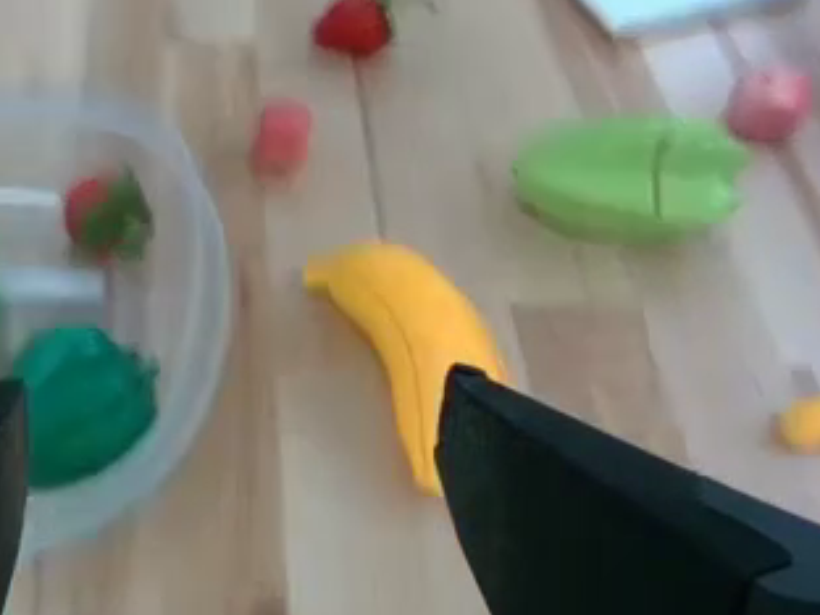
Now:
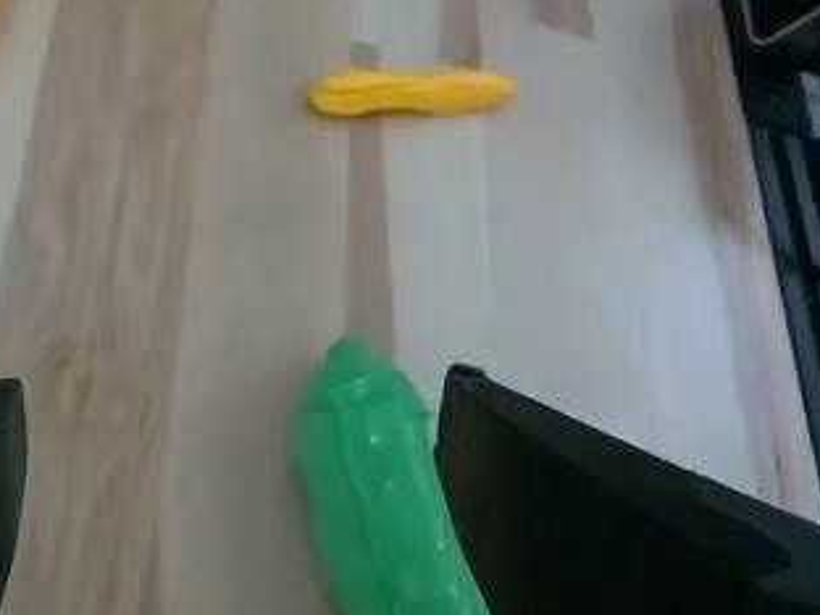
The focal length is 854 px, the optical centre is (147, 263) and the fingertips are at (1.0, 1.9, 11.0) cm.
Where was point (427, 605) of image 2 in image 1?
out of view
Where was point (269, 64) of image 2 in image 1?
[724, 407]
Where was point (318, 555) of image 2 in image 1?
out of view
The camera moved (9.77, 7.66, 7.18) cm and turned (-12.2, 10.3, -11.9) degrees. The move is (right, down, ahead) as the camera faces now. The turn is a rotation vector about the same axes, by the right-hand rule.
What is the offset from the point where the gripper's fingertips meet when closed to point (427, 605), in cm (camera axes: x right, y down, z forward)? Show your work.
Same point in image 1: out of view, so can't triangulate
Estimated depth ≈ 17.1 cm
Right of the camera = (x − centre x) × depth ÷ focal length = (427 − 147) × 17.1 ÷ 854 = 5.6 cm
Down from the camera = (y − centre y) × depth ÷ focal length = (605 − 263) × 17.1 ÷ 854 = 6.8 cm
From the fingertips = (right, down, depth) − fingertips = (5.6, 6.8, 17.1) − (1.0, 1.9, 11.0) = (4.6, 4.9, 6.1) cm
Between the fingers? no
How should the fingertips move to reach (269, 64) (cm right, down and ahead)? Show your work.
Same point in image 1: (724, 407)
Lens distortion: small
Without the rotation = (724, 407) rotated by (12.2, -10.3, 11.9) degrees = (494, 308)
Shift in y = 308 − 64 = 244 px
Pixels from centre = 308 − 263 = 45 px
Depth = (focal length × move down − pixels from centre × move ahead) ÷ shift = (854 × 7.66 − 45 × 7.18) ÷ 244 = (6541.64 − 323.1) ÷ 244 = 6218.54 ÷ 244 = 25.5 cm
Right of the camera = (x − centre x) × depth ÷ focal length = (269 − 147) × 25.5 ÷ 854 = 3.6 cm
Down from the camera = (y − centre y) × depth ÷ focal length = (64 − 263) × 25.5 ÷ 854 = -5.9 cm
From the fingertips = (right, down, depth) − fingertips = (3.6, -5.9, 25.5) − (1.0, 1.9, 11.0) = (2.6, -7.8, 14.5) cm
Between the fingers? no
